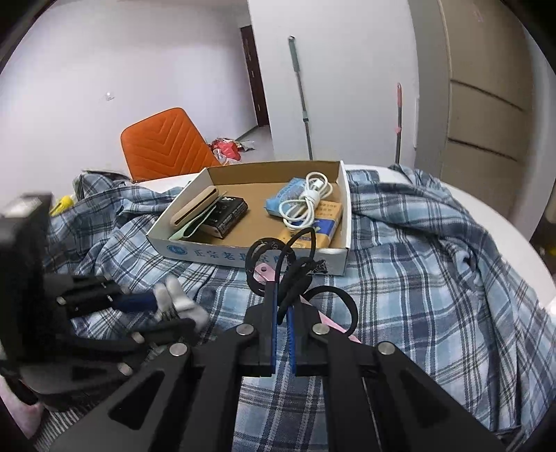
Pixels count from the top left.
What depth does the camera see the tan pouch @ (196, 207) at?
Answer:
24.6cm
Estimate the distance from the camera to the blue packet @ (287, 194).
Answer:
27.5cm
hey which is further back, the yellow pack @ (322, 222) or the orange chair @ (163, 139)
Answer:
The orange chair
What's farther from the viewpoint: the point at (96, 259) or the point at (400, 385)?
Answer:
The point at (96, 259)
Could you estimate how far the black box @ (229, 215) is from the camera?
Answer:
28.0cm
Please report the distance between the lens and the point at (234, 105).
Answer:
304.1cm
